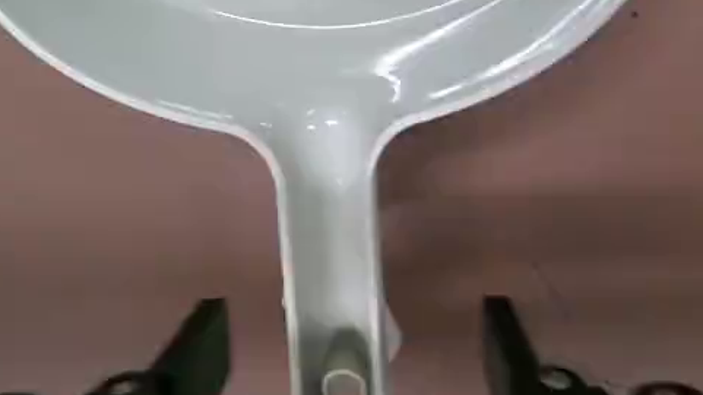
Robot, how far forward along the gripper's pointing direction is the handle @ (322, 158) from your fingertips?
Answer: Counting only the direction the gripper points, the handle @ (322, 158) is ahead of the jaw tips by 0.4 in.
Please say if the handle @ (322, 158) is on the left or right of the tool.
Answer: With respect to the fingers, the handle @ (322, 158) is located on the left.
